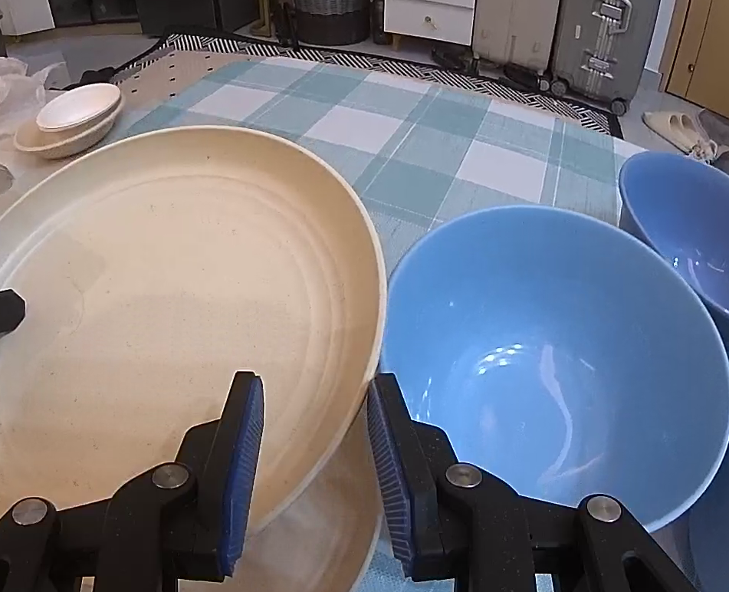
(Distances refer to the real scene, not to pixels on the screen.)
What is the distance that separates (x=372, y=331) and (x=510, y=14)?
5.474 feet

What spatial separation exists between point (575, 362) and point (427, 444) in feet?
0.597

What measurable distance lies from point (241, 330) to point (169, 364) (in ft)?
0.096

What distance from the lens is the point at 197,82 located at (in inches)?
20.20

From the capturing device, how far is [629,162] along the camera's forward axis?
0.268 meters

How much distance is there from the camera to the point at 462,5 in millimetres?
1426

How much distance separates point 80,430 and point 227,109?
1.342 ft

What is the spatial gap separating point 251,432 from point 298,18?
1980 millimetres

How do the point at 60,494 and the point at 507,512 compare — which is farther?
the point at 60,494

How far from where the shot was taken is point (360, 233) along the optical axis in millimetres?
154

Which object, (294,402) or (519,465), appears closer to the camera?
(294,402)

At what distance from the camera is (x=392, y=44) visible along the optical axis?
68.79 inches

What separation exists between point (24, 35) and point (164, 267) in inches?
127.57

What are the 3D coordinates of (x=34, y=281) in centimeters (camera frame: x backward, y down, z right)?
(-17.2, -0.5, -14.6)

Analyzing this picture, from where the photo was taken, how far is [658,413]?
0.632ft

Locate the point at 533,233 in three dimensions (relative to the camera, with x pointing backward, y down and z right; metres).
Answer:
(-0.230, -0.031, 0.087)

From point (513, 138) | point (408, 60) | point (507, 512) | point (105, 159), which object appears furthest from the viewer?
point (408, 60)

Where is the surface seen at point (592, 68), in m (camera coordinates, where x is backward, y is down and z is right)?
(-1.381, -0.778, 0.826)

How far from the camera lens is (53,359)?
0.156m

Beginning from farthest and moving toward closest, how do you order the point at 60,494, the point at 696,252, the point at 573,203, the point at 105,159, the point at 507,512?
the point at 573,203 > the point at 696,252 > the point at 105,159 > the point at 60,494 > the point at 507,512

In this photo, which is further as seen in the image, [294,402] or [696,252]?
[696,252]

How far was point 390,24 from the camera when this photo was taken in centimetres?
157.7

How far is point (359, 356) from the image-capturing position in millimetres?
141
